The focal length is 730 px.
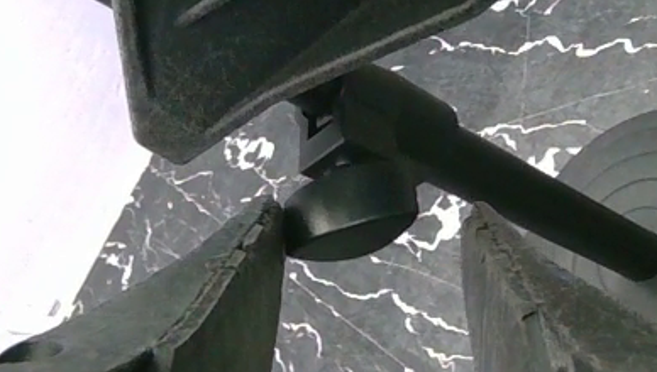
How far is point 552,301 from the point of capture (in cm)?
8.8

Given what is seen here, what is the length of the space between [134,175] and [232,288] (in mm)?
585

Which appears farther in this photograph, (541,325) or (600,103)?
(600,103)

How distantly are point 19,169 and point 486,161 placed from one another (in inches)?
21.44

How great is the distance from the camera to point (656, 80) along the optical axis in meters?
0.27

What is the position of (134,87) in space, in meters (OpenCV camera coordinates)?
(-0.034, -0.018, 0.133)

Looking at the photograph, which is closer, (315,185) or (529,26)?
(315,185)

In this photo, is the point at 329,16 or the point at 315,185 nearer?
the point at 329,16

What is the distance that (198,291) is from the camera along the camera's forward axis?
94mm

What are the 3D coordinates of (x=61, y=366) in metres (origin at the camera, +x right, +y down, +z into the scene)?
(-0.022, 0.015, 0.063)

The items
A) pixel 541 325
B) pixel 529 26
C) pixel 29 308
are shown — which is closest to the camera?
pixel 541 325

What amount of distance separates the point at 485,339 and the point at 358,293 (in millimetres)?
251

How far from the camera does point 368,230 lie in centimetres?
14.0

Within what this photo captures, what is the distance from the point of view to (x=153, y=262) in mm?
558

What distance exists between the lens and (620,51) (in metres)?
0.29

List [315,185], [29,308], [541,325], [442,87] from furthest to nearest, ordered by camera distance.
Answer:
[29,308] → [442,87] → [315,185] → [541,325]

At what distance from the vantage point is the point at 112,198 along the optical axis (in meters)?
0.66

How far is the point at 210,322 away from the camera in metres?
0.09

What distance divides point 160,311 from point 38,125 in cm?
58.9

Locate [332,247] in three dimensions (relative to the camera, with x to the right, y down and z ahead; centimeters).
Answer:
(0.1, 1.2, 14.4)

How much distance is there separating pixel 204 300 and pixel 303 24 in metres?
0.05

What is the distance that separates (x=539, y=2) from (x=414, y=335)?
166 millimetres

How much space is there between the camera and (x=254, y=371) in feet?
0.36
